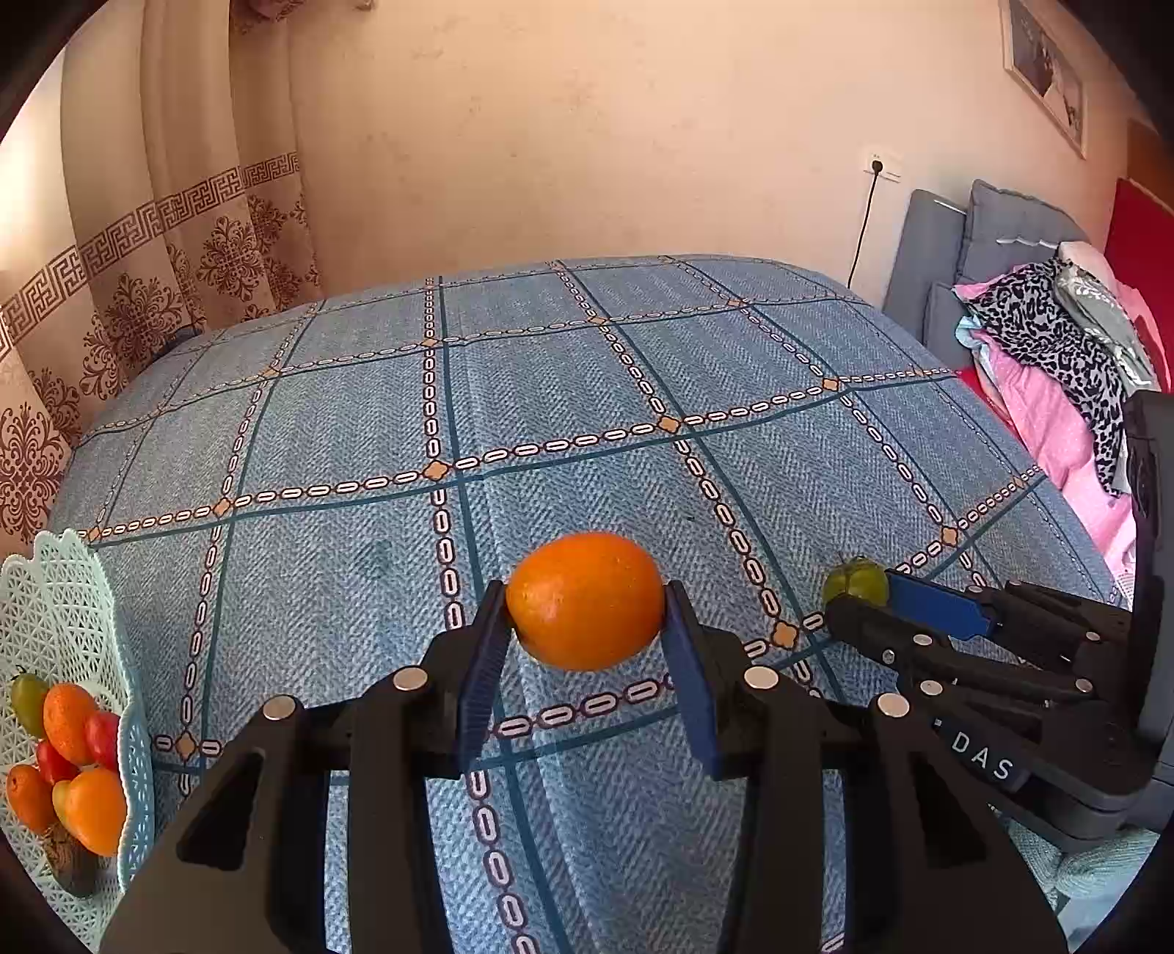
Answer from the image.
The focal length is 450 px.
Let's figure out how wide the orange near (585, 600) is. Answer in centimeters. Maybe 4.0 centimeters.
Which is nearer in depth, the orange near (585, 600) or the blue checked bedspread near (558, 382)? The orange is closest.
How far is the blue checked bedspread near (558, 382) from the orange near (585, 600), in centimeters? About 18.7 centimeters, straight-line.
